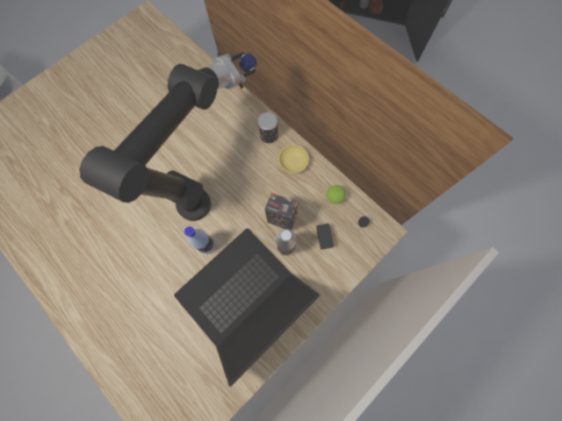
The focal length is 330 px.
**Question:** Tell me the distance from the camera to the cylinder at (248, 62). I need it in cm. Digits only.
**Answer:** 108.7

**Question:** Please report the distance between the lens and the spot at pixel (277, 204). I need it in cm. Digits only.
**Answer:** 104.5

**Question:** Estimate the camera's range to the bottle at (286, 242). I need it in cm. Digits only.
**Answer:** 101.2

**Question:** Estimate depth: the spot at pixel (247, 312). I need it in cm. Digits only.
**Answer:** 109.6

**Question:** Could you estimate how far the laptop at (244, 302) is from the camera? I need it in cm. Digits only.
**Answer:** 110.5

**Question:** ok so the box at (324, 236) and the spot at pixel (270, 79), which one is further away from the camera in this shot
**Answer:** spot at pixel (270, 79)

